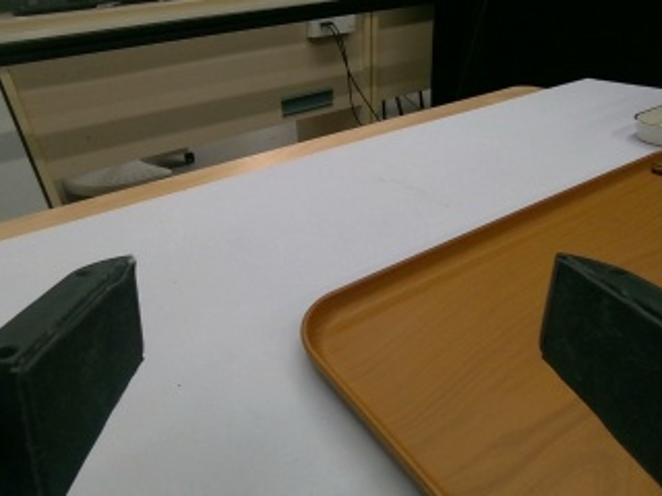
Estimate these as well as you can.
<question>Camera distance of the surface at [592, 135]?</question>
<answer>Approximately 47 centimetres.</answer>
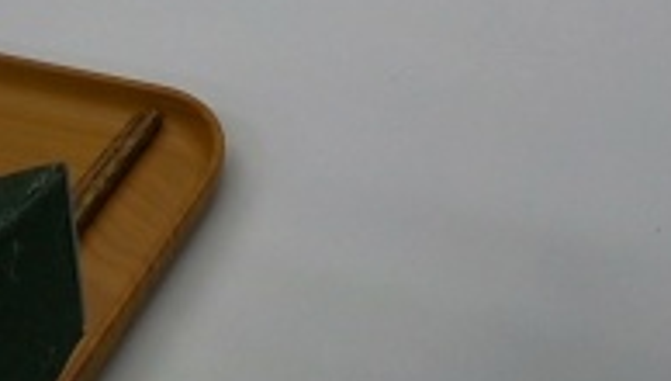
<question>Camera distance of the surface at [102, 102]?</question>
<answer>Approximately 25 centimetres.</answer>
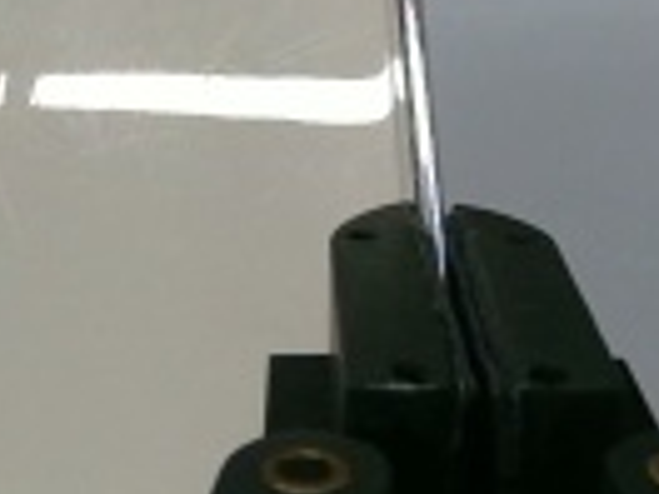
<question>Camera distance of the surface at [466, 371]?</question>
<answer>Approximately 8 centimetres.</answer>
